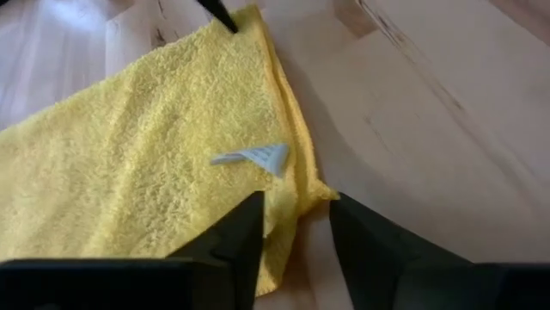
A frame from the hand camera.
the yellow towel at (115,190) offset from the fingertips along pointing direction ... 1.3 inches
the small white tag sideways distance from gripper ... left: 0.5 inches
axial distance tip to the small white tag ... 0.6 inches
